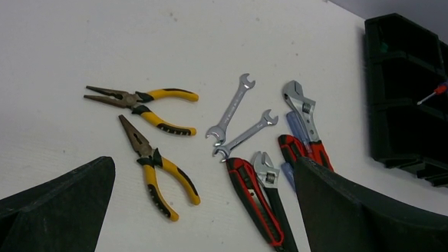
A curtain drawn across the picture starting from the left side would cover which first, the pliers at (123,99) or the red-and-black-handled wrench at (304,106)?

The pliers

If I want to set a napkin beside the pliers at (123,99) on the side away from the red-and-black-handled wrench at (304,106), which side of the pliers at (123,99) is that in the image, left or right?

Left

